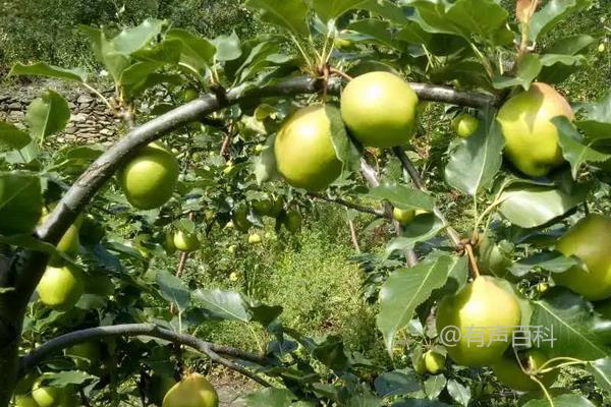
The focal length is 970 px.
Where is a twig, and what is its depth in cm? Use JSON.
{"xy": [142, 332], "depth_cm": 104.5}
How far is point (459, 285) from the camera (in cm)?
87.2
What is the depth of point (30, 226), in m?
0.864
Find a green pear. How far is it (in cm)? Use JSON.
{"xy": [534, 129], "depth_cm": 86.7}
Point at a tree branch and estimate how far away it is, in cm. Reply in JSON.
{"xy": [166, 126], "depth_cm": 87.1}
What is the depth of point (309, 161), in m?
0.884
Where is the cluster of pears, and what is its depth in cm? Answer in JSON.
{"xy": [362, 118], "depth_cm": 86.0}
